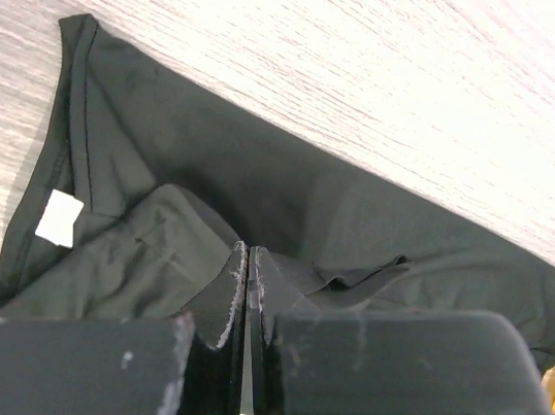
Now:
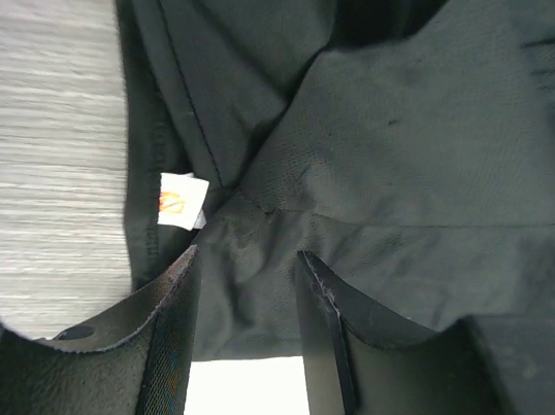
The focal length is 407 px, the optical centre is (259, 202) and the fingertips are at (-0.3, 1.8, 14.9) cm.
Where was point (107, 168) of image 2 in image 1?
[15, 187]
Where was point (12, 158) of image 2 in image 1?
out of view
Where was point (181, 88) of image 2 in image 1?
[83, 139]
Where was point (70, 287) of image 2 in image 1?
out of view
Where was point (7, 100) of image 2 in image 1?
out of view
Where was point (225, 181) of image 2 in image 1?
[96, 209]
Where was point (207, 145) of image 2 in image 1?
[89, 179]
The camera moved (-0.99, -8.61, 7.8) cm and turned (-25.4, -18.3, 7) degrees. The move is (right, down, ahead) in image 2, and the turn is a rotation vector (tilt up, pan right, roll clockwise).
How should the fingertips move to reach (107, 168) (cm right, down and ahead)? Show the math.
Same point in image 1: (15, 187)
Lens distortion: small
With the camera's turn undone = (15, 187) rotated by (25.4, 18.3, -7) degrees = (143, 28)
Disparity in y = 28 − 168 = -140 px
Pixels from centre = 28 − 202 = -174 px
Depth = (focal length × move down − pixels from centre × move ahead) / disparity = (407 × (-8.61) − (-174) × 7.8) / (-140) = (-3504.27 − (-1357.2)) / (-140) = -2147.07 / (-140) = 15.3 cm
Right of the camera = (x − centre x) × depth / focal length = (107 − 259) × 15.3 / 407 = -5.7 cm
Down from the camera = (y − centre y) × depth / focal length = (168 − 202) × 15.3 / 407 = -1.3 cm
From the fingertips = (right, down, depth) − fingertips = (-5.7, -1.3, 15.3) − (-0.3, 1.8, 14.9) = (-5.4, -3.1, 0.4) cm
Would closing now pinch that exact spot? no
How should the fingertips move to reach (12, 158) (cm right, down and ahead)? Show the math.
Same point in image 1: out of view, so can't triangulate
Estimated depth ≈ 14.6 cm
Right of the camera = (x − centre x) × depth / focal length = (12 − 259) × 14.6 / 407 = -8.9 cm
Down from the camera = (y − centre y) × depth / focal length = (158 − 202) × 14.6 / 407 = -1.6 cm
From the fingertips = (right, down, depth) − fingertips = (-8.9, -1.6, 14.6) − (-0.3, 1.8, 14.9) = (-8.6, -3.4, -0.3) cm
Would closing now pinch that exact spot? no
